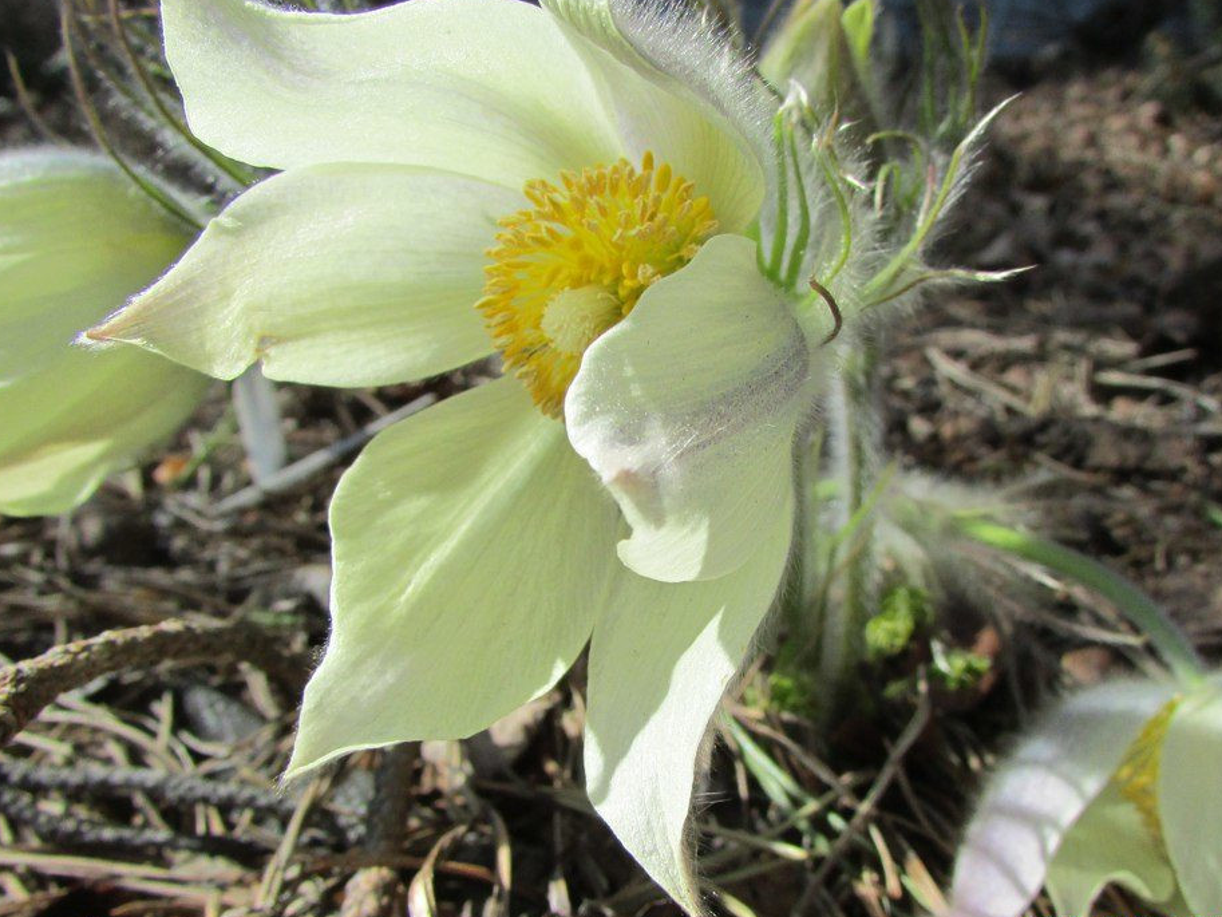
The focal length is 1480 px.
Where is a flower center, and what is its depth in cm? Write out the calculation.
Pixel: (582, 264)
Endpoints: (503, 360), (668, 165)
Size in the image = √((668 − 503)² + (360 − 165)²) = 255 px
Real size ≈ 1.8 cm
Depth = focal length × real size / size in the image = 1480 × 1.8 / 255 = 10.4 cm
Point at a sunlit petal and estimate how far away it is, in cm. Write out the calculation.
Pixel: (329, 279)
Endpoints: (93, 334), (517, 202)
Size in the image = √((517 − 93)² + (334 − 202)²) = 444 px
Real size ≈ 3.2 cm
Depth = focal length × real size / size in the image = 1480 × 3.2 / 444 = 10.7 cm
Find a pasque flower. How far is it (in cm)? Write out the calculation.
Pixel: (578, 305)
Endpoints: (428, 4), (688, 909)
Size in the image = √((688 − 428)² + (909 − 4)²) = 942 px
Real size ≈ 6.5 cm
Depth = focal length × real size / size in the image = 1480 × 6.5 / 942 = 10.2 cm
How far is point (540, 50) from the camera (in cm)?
10.2
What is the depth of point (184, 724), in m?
0.146
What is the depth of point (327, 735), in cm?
9.8
